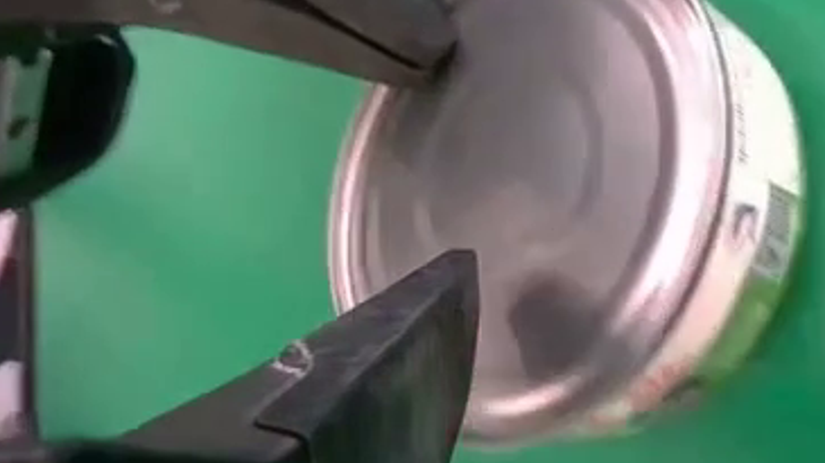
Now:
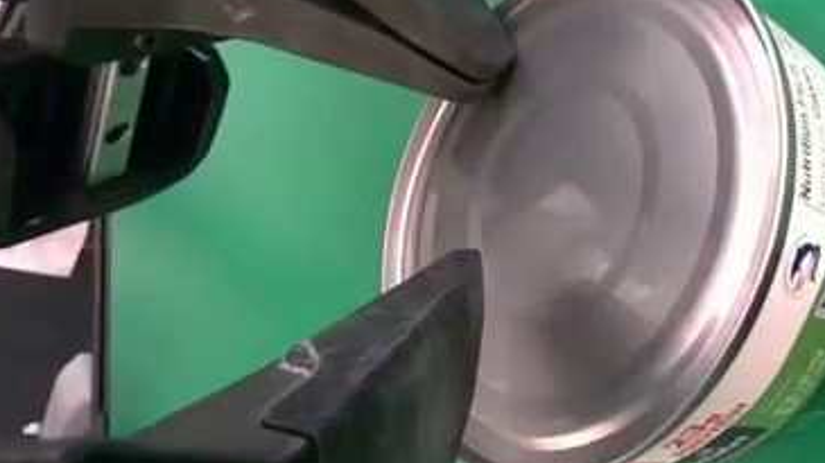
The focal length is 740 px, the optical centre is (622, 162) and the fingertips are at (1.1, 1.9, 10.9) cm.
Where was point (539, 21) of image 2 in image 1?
[477, 4]
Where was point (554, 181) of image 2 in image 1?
[498, 167]
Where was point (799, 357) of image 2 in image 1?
[739, 312]
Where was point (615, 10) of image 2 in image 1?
out of view
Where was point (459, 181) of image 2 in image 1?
[400, 172]
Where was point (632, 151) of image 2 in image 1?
[576, 131]
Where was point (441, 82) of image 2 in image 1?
[383, 68]
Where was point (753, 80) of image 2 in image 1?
[692, 57]
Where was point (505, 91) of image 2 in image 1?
[444, 76]
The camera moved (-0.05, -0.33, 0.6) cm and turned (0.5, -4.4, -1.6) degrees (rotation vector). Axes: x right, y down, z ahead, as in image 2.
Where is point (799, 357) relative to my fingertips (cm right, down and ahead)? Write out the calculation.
Match in image 1: (739, 312)
Lens distortion: small
Without the rotation = (739, 312) rotated by (-0.5, 4.4, 1.6) degrees = (794, 325)
Shift in y = 325 - 357 = -32 px
Pixels from centre = 325 - 162 = 163 px
Depth = (focal length * move down - pixels from centre * move ahead) / shift = (740 * (-0.33) - 163 * 0.6) / (-32) = (-244.2 - 97.8) / (-32) = -342 / (-32) = 10.7 cm
Right of the camera = (x - centre x) * depth / focal length = (799 - 622) * 10.7 / 740 = 2.6 cm
Down from the camera = (y - centre y) * depth / focal length = (357 - 162) * 10.7 / 740 = 2.8 cm
From the fingertips = (right, down, depth) - fingertips = (2.6, 2.8, 10.7) - (1.1, 1.9, 10.9) = (1.5, 0.9, -0.2) cm
Would closing now pinch that exact spot? yes
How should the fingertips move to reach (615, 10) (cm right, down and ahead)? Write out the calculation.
Match in image 1: out of view, so can't triangulate
Estimated depth ~ 12.4 cm
Right of the camera = (x - centre x) * depth / focal length = (615 - 622) * 12.4 / 740 = -0.1 cm
Down from the camera = (y - centre y) * depth / focal length = (10 - 162) * 12.4 / 740 = -2.5 cm
From the fingertips = (right, down, depth) - fingertips = (-0.1, -2.5, 12.4) - (1.1, 1.9, 10.9) = (-1.2, -4.4, 1.5) cm
Would closing now pinch that exact spot? no
